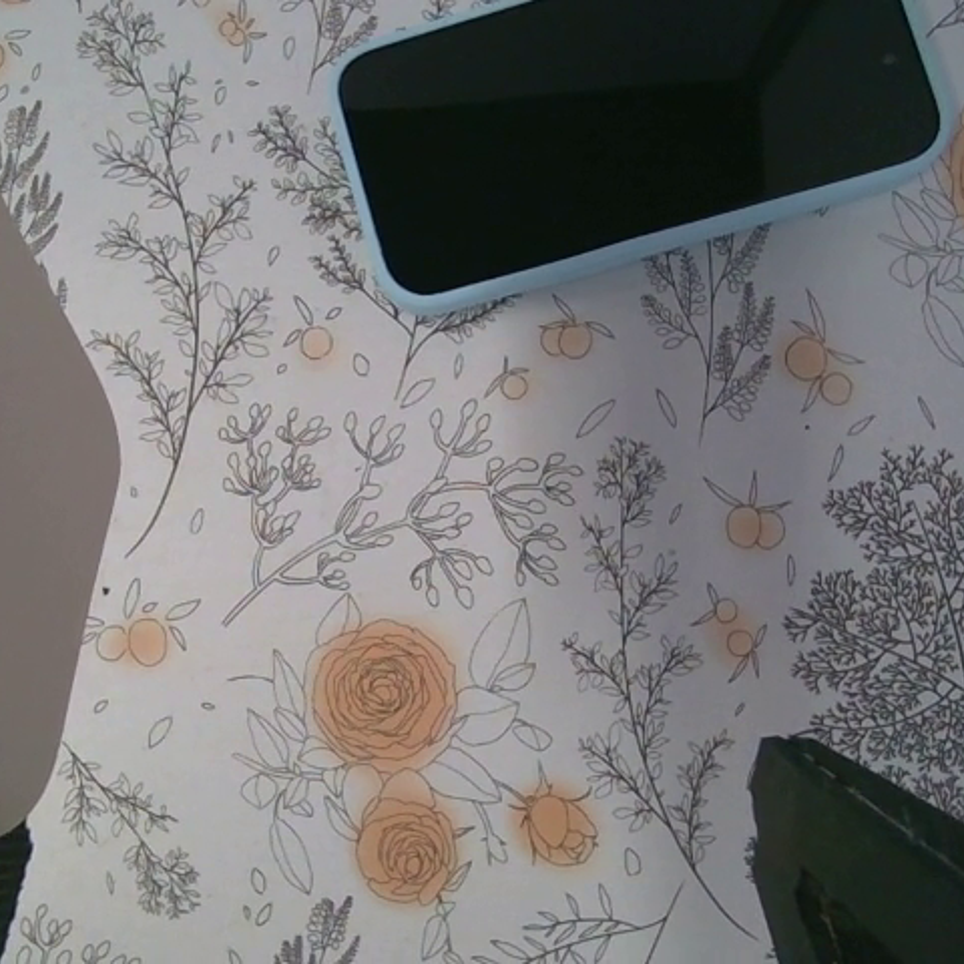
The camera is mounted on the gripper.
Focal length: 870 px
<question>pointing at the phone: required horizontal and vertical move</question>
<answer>46 millimetres right and 59 millimetres up should do it.</answer>
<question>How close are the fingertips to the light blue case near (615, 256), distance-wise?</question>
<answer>Distance is 169 millimetres.</answer>
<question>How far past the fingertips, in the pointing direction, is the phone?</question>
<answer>Roughly 171 millimetres ahead of the tips.</answer>
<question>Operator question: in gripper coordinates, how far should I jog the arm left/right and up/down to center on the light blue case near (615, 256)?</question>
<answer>To line the gripper up with the light blue case near (615, 256) in its own frame, it should move 55 millimetres right and 31 millimetres up.</answer>
